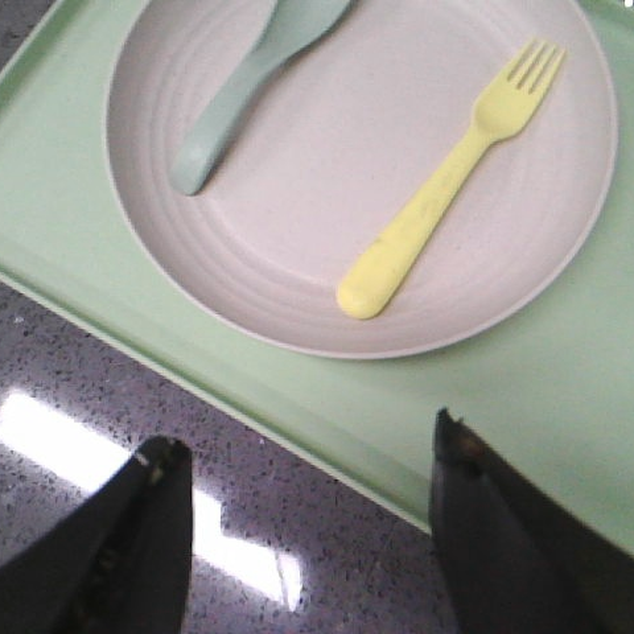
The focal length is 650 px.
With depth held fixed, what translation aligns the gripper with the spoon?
Left by 0.4 cm / up by 8.6 cm
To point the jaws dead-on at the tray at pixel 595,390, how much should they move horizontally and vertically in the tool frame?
Right by 12.5 cm / down by 6.4 cm
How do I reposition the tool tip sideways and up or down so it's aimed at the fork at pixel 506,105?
Right by 9.4 cm / up by 5.0 cm
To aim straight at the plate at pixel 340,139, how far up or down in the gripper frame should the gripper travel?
Up by 3.4 cm
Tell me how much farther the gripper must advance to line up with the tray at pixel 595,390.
~15.4 cm
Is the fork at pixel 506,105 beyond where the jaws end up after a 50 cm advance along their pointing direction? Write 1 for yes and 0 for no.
0
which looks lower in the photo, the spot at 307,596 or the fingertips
The spot at 307,596
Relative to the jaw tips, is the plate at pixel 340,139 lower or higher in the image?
Higher
